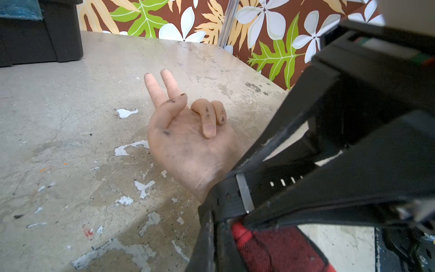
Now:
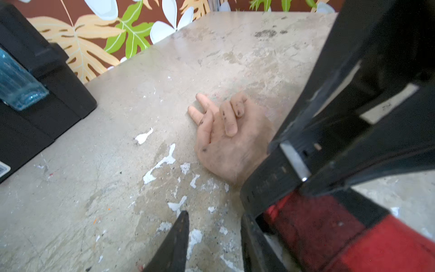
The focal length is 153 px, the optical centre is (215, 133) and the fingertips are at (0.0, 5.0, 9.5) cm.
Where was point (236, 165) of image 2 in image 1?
[206, 170]
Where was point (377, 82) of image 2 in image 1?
[318, 143]
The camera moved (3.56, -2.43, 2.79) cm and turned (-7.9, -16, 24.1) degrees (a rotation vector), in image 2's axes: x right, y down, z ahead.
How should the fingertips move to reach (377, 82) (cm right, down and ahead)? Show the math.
Match in image 1: (318, 143)
Lens distortion: small, but non-square pixels can throw off triangulation
Depth ≈ 7.9 cm
Right of the camera = (x - centre x) * depth / focal length = (377 - 215) * 7.9 / 153 = 8.4 cm
Down from the camera = (y - centre y) * depth / focal length = (82 - 133) * 7.9 / 153 = -2.6 cm
Offset = (right, down, depth) - fingertips = (8.4, -2.6, 7.9) - (0.0, 5.0, 9.5) = (8.4, -7.6, -1.6) cm
Between the fingers? no
